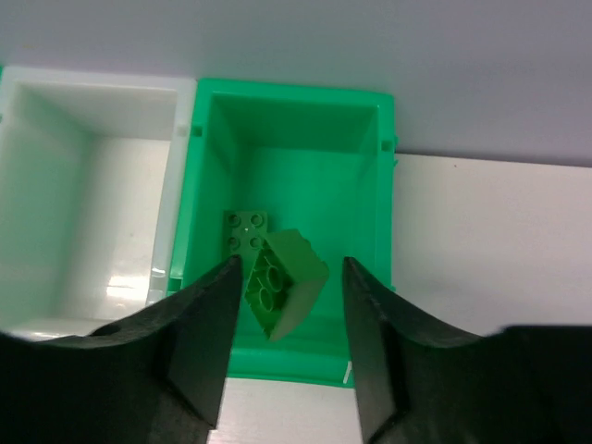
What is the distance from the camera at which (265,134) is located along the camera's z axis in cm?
26.9

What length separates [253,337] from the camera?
0.239 meters

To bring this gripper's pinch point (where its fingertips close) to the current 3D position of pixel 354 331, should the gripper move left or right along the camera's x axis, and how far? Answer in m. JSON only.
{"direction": "right", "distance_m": 0.021}

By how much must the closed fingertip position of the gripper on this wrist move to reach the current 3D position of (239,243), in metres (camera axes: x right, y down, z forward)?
(-0.040, -0.002, 0.108)

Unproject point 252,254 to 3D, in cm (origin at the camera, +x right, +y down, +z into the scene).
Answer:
(-3.6, 2.4, 25.6)

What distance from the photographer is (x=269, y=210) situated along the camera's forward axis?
28.2cm

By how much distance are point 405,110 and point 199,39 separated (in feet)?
0.443

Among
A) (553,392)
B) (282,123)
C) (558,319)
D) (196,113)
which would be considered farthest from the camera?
(558,319)

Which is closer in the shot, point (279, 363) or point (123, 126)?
point (279, 363)

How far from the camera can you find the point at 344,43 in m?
0.185

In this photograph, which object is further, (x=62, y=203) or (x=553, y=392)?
(x=62, y=203)

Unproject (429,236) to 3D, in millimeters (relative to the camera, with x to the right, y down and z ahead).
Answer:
(98, 13, 283)

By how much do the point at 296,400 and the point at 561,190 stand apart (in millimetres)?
267

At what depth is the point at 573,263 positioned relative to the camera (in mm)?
280

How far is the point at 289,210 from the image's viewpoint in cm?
28.2

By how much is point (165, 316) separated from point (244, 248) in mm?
172

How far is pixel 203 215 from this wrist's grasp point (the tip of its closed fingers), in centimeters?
8.7

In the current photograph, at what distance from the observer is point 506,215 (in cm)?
28.7

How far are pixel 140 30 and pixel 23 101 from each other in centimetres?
10.2

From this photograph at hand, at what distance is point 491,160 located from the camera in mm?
298

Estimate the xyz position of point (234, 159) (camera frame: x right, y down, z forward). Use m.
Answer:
(-0.052, -0.045, 0.273)

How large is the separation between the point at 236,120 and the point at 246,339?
0.146 m

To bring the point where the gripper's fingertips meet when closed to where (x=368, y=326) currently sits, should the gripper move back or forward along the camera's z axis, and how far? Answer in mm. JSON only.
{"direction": "back", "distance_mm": 63}

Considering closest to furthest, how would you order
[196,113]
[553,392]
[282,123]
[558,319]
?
[553,392] → [196,113] → [282,123] → [558,319]

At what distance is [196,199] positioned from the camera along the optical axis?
0.205 meters

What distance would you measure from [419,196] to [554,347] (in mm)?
268
